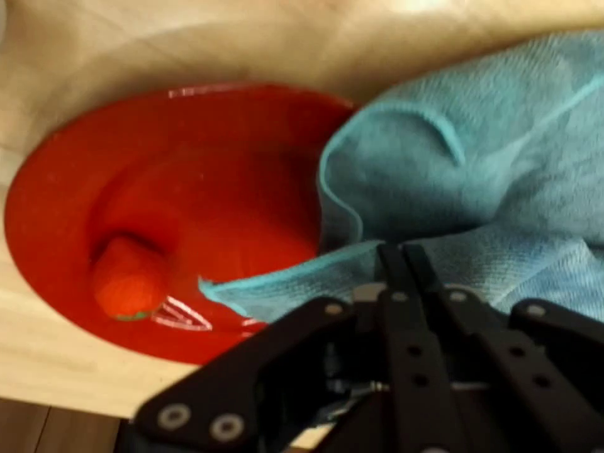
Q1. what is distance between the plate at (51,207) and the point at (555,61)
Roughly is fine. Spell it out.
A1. Twenty-four centimetres

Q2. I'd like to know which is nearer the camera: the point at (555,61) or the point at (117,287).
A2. The point at (555,61)

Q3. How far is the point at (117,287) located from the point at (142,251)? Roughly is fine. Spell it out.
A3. Two centimetres

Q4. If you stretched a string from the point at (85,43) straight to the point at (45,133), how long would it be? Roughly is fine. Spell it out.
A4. Six centimetres

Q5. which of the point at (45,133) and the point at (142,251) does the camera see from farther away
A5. The point at (142,251)

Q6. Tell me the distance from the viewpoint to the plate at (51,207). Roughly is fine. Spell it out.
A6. Twenty-three centimetres

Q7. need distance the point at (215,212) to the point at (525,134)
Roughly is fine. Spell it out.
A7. Sixteen centimetres

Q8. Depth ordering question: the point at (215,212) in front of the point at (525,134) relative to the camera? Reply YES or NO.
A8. NO

